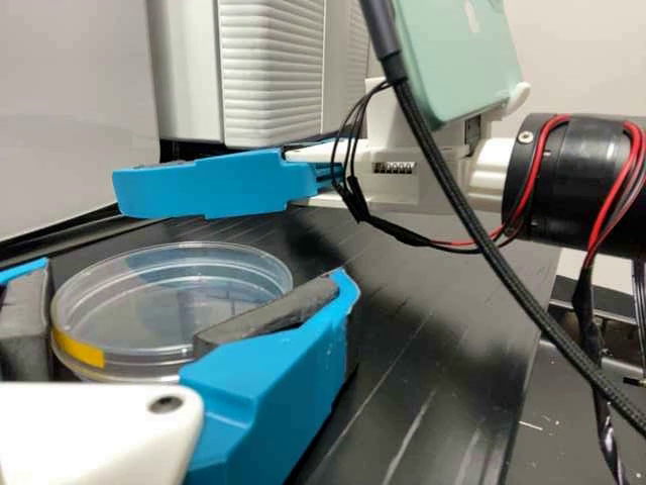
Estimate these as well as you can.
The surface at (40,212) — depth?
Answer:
about 27.3 cm
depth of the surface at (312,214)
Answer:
about 36.0 cm
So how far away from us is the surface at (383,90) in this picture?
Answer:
about 20.5 cm
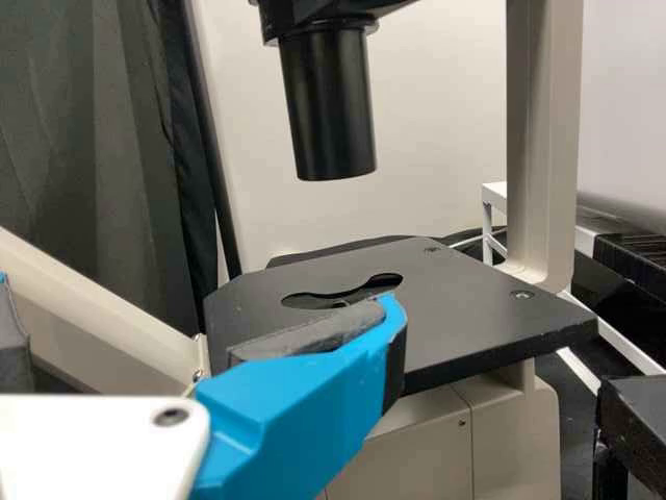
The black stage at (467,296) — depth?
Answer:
about 26.7 cm
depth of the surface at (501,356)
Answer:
about 21.2 cm
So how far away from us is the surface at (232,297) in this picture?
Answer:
about 31.4 cm
